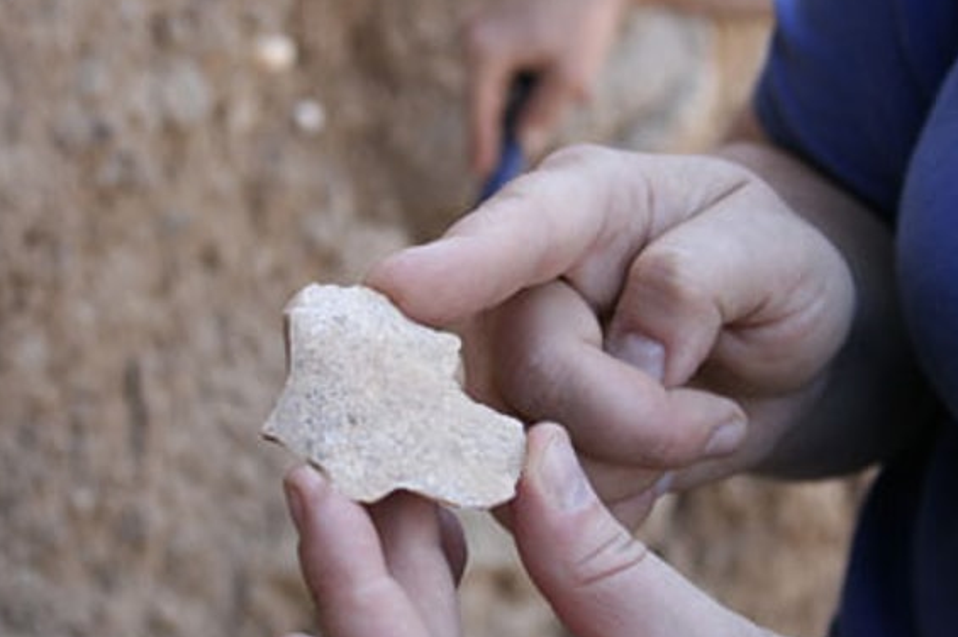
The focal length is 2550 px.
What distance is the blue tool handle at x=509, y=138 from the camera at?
107.5 centimeters.
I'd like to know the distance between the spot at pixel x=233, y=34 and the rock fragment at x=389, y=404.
41.9 centimeters.
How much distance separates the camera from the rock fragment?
56.4 centimeters.
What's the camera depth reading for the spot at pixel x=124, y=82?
90.5 centimeters.
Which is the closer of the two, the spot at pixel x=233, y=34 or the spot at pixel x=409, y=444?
The spot at pixel x=409, y=444.
